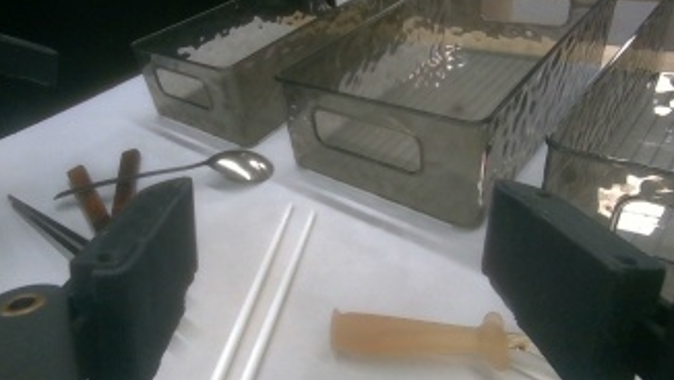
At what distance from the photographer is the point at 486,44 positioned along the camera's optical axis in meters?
0.473

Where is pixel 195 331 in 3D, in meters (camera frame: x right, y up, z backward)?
(-0.078, -0.078, -0.244)

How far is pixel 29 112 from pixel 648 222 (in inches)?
47.96

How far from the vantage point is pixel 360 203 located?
312 mm

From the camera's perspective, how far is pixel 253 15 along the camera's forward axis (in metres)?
0.525

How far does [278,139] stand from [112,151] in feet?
0.533

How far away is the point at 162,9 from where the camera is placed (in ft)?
3.650

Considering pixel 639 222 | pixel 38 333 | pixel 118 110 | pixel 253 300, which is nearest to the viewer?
pixel 38 333

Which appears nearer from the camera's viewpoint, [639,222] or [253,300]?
[639,222]

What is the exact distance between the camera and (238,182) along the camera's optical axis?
0.349 m

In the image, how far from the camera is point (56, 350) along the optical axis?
0.178 feet

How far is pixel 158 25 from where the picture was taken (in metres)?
1.132

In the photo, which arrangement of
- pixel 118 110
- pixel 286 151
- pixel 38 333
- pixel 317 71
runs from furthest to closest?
pixel 118 110, pixel 286 151, pixel 317 71, pixel 38 333

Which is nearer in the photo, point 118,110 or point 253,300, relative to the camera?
point 253,300

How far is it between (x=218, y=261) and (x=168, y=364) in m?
0.073

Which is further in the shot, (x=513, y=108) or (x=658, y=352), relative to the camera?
(x=513, y=108)

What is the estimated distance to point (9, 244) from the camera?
12.61 inches

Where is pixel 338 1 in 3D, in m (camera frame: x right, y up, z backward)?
(0.000, 0.240, -0.565)

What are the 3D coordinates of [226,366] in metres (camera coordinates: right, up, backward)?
(-0.056, -0.089, -0.225)

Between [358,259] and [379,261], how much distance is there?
12mm

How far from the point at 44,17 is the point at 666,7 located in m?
1.102

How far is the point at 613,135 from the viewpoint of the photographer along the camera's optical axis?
1.066ft
